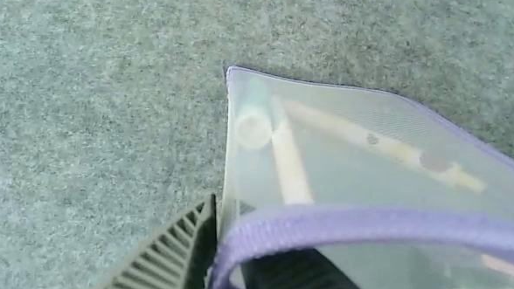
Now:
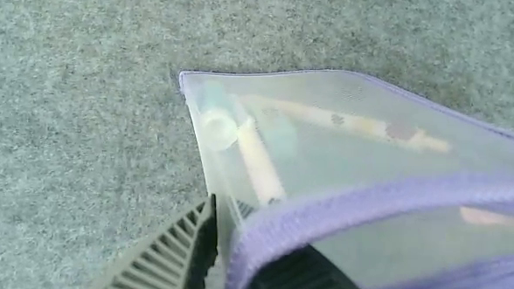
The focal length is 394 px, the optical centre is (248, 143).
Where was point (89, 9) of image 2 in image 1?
[149, 3]
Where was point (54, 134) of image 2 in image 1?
[108, 122]
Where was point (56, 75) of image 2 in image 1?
[113, 66]
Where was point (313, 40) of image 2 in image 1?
[367, 47]
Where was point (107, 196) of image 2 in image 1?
[155, 187]
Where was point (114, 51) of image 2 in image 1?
[170, 46]
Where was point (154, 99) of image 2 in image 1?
[206, 95]
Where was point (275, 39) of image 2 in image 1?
[329, 44]
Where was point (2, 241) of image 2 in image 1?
[51, 222]
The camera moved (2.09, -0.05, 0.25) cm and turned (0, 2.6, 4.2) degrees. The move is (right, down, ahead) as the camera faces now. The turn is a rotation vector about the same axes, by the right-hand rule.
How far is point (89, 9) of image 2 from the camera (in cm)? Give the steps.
Same point in image 1: (149, 3)
Lens distortion: small
Without the rotation = (149, 3) rotated by (0, -2.6, -4.2) degrees = (120, 10)
Disparity in x = 120 - 89 = 31 px
Pixels from centre = 120 - 248 = -128 px
Depth = (focal length · move right - pixels from centre · move ahead) / disparity = (394 · 2.09 - (-128) · 0.25) / 31 = (823.46 - (-32)) / 31 = 855.46 / 31 = 27.6 cm
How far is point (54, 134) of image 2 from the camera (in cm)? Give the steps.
Same point in image 1: (108, 122)
Lens distortion: small
Without the rotation = (108, 122) rotated by (0, -2.6, -4.2) degrees = (86, 133)
Disparity in x = 86 - 54 = 32 px
Pixels from centre = 86 - 248 = -162 px
Depth = (focal length · move right - pixels from centre · move ahead) / disparity = (394 · 2.09 - (-162) · 0.25) / 32 = (823.46 - (-40.5)) / 32 = 863.96 / 32 = 27.0 cm
